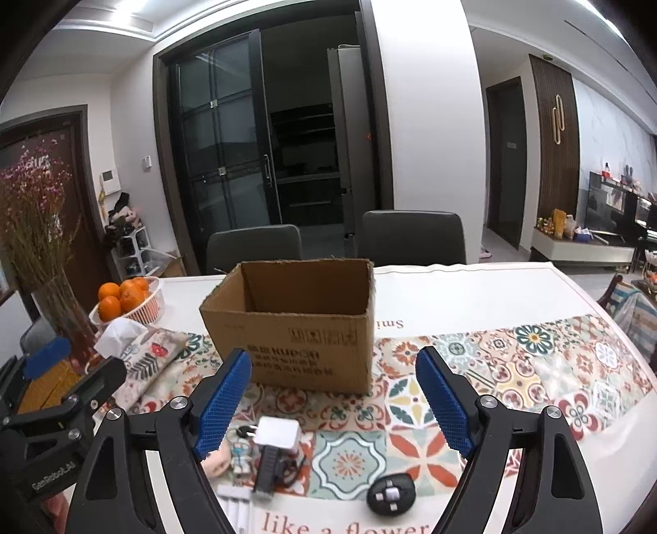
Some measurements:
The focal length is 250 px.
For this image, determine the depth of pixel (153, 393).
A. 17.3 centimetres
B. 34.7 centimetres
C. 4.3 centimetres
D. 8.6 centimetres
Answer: B. 34.7 centimetres
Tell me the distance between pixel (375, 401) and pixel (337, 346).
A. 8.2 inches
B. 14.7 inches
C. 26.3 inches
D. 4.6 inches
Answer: D. 4.6 inches
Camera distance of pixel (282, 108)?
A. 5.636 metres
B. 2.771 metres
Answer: B. 2.771 metres
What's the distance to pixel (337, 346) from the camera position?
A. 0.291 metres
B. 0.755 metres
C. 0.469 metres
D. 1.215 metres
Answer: A. 0.291 metres
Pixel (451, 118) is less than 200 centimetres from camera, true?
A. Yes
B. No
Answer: A. Yes
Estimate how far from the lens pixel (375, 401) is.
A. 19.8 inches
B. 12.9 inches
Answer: B. 12.9 inches
